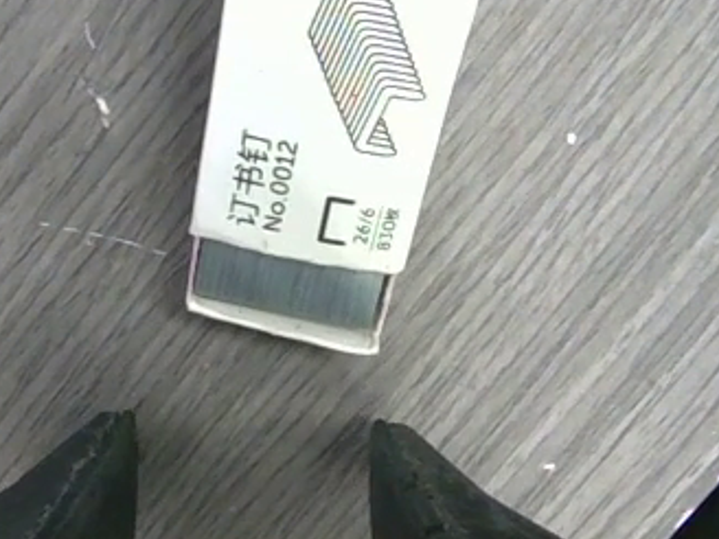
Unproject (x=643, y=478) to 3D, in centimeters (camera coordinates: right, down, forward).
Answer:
(4.7, 3.5, 16.0)

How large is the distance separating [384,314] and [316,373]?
0.018 meters

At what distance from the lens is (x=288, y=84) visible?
0.122 meters

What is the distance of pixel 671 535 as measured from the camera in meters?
0.162

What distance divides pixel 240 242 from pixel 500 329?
4.6 cm

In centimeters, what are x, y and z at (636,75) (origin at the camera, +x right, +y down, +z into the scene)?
(4.2, -3.0, 15.3)

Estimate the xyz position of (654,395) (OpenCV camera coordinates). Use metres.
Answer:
(0.048, 0.021, 0.159)

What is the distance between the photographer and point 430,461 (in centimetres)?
12.3

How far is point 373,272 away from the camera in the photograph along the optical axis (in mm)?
137

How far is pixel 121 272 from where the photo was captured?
144 millimetres

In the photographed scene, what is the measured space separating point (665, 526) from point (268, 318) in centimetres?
7.7

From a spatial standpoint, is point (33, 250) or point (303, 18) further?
point (33, 250)

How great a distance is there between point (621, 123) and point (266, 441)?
7.5cm

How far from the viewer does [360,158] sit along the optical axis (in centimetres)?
12.8

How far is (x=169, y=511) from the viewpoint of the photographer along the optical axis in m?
0.149

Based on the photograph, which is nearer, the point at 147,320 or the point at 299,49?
the point at 299,49

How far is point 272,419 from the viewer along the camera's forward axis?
0.150 meters

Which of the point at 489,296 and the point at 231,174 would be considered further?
the point at 489,296

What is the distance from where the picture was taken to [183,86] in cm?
14.3

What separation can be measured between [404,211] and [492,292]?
0.029 metres
